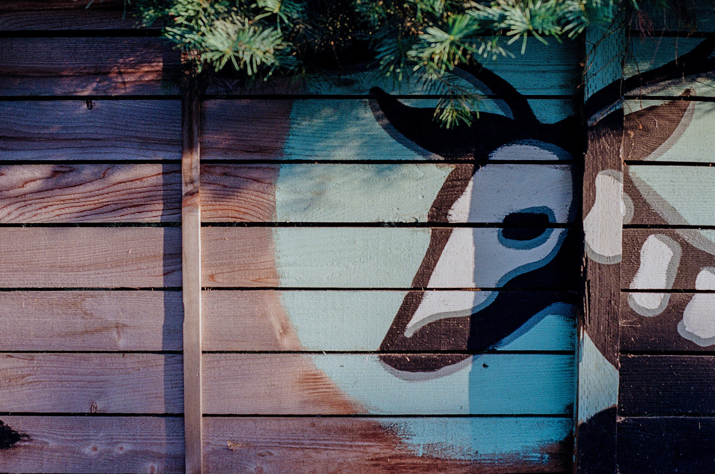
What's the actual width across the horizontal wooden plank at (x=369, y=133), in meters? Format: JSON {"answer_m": 0.127}
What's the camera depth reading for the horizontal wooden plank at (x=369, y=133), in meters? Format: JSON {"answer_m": 1.082}
